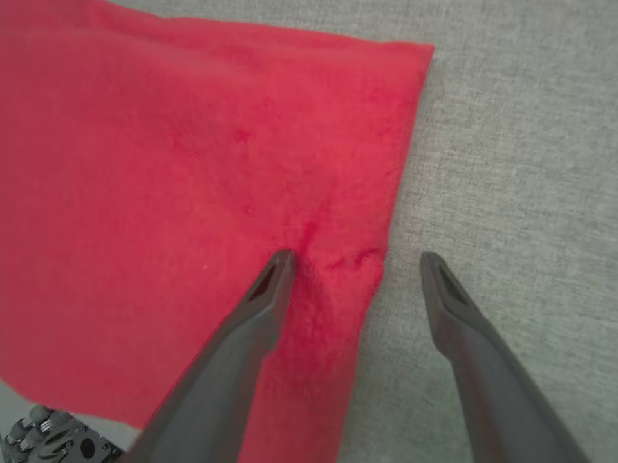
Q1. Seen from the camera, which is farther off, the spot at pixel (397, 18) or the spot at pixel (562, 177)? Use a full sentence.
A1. Of the spot at pixel (397, 18) and the spot at pixel (562, 177), the one with the larger depth is the spot at pixel (397, 18).

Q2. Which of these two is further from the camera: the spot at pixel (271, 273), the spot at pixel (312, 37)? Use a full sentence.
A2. Of the pair the spot at pixel (271, 273) and the spot at pixel (312, 37), the one farther out is the spot at pixel (312, 37).

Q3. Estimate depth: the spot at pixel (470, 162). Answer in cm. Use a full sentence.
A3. From where the picture was taken, the spot at pixel (470, 162) is about 10.2 centimeters away.

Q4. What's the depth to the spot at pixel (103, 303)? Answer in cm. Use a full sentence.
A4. Relative to the camera, the spot at pixel (103, 303) sits at a depth of 13.9 centimeters.

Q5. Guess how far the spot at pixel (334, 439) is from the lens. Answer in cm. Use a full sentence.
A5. Along the camera's viewing axis, the spot at pixel (334, 439) is 11.1 centimeters out.

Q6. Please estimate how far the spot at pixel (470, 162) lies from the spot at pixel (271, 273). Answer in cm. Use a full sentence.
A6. The spot at pixel (470, 162) and the spot at pixel (271, 273) sit about 7.5 centimeters from each other.

